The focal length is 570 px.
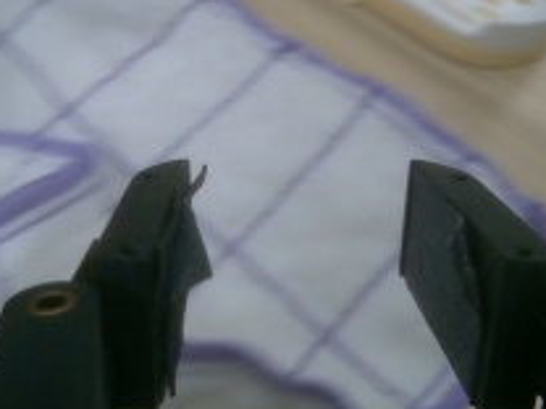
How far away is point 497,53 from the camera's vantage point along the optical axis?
0.230m

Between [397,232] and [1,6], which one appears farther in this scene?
[1,6]

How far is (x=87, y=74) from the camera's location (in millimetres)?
236

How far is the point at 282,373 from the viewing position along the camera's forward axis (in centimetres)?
18.3

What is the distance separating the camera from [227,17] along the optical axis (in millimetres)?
250

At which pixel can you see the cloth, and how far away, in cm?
(85,87), 23.2 cm

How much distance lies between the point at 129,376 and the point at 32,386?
0.72 inches

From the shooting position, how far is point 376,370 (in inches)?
7.27

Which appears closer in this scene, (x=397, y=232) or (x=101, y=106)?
(x=397, y=232)

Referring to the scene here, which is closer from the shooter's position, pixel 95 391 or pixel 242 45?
pixel 95 391

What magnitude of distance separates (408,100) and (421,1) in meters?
0.044

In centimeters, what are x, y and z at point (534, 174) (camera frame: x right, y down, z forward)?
(9.7, -1.2, 21.6)

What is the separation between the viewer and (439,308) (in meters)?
0.088

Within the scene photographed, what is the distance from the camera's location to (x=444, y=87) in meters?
0.234

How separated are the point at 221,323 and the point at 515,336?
0.127 m

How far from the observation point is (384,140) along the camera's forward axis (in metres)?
0.222

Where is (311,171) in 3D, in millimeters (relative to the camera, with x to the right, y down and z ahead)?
(14, -13, 216)

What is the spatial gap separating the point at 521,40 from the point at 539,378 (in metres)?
0.183
